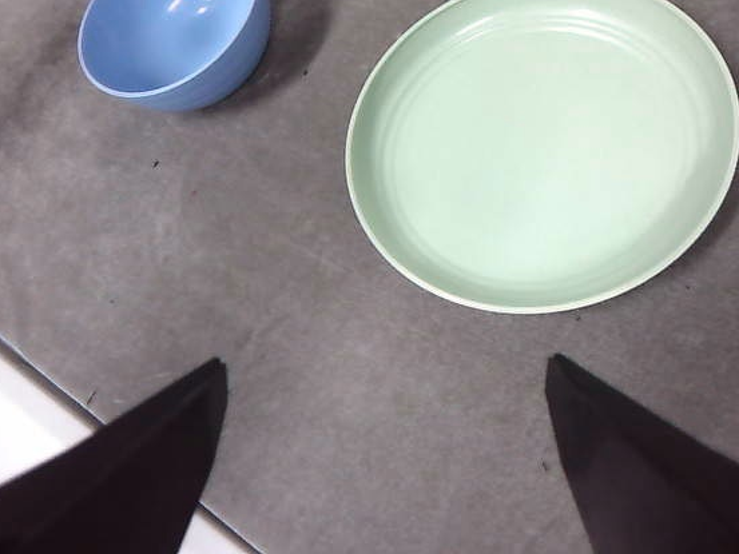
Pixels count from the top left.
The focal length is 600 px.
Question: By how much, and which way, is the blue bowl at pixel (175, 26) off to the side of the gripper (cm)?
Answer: Left by 15.4 centimeters.

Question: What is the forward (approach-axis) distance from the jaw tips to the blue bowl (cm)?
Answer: 36.4 centimeters.

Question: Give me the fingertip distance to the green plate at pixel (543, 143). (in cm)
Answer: 24.0 centimeters.

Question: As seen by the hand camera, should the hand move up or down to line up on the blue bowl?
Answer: Up.

